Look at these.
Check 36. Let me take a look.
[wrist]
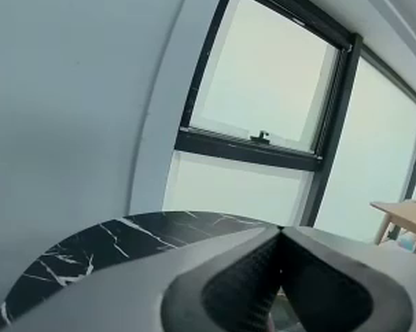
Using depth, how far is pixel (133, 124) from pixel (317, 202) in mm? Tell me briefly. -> Best guess: 1118 mm.
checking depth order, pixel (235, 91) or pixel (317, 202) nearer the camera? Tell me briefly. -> Pixel (235, 91) is the nearer one.
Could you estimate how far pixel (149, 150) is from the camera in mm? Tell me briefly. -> 599 mm or so.
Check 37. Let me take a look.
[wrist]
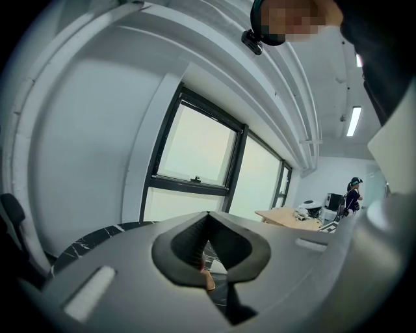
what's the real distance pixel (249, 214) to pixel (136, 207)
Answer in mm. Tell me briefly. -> About 1732 mm apart.
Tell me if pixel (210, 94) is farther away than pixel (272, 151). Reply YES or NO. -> NO
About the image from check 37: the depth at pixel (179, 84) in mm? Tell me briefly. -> The camera is 720 mm from pixel (179, 84).
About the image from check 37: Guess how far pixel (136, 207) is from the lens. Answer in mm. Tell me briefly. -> Estimated at 429 mm.
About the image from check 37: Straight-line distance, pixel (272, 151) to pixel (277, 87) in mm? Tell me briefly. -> I'd say 1319 mm.
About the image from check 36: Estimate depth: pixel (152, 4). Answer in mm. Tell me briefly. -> Estimated at 483 mm.
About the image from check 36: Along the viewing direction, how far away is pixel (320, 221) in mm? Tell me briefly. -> The camera is 1389 mm from pixel (320, 221).
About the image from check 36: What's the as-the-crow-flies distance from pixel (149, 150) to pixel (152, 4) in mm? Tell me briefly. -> It's about 401 mm.
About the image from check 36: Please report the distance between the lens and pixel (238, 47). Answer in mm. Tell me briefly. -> Pixel (238, 47) sits about 896 mm away.
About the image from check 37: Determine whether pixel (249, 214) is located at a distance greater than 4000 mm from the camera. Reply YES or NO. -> NO
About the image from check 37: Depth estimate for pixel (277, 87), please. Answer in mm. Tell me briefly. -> It's 648 mm away.
